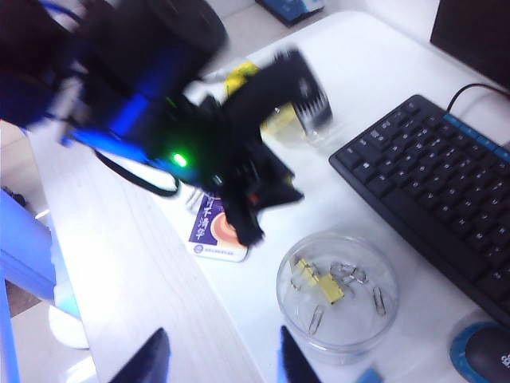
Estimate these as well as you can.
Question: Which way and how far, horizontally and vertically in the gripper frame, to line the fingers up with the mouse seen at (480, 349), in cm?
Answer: Right 17.7 cm, down 16.9 cm

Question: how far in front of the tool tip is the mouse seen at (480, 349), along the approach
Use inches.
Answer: About 4.6 in

